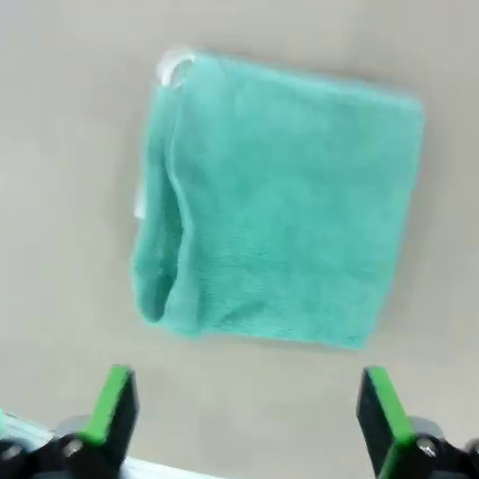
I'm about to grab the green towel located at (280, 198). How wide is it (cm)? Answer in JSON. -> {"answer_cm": 18}
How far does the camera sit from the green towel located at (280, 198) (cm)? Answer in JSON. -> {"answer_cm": 26}
